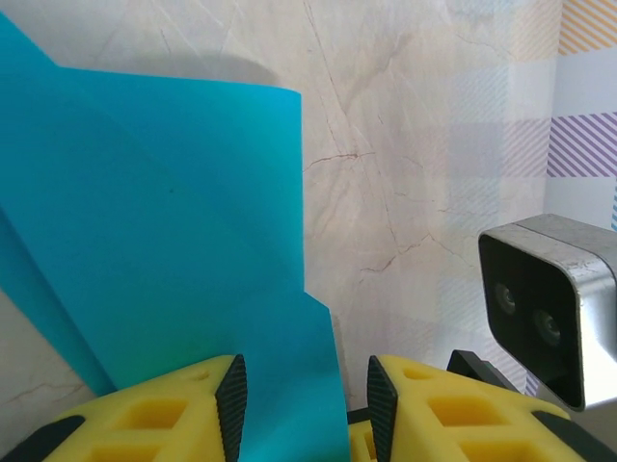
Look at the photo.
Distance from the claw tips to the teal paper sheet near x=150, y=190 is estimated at six centimetres.
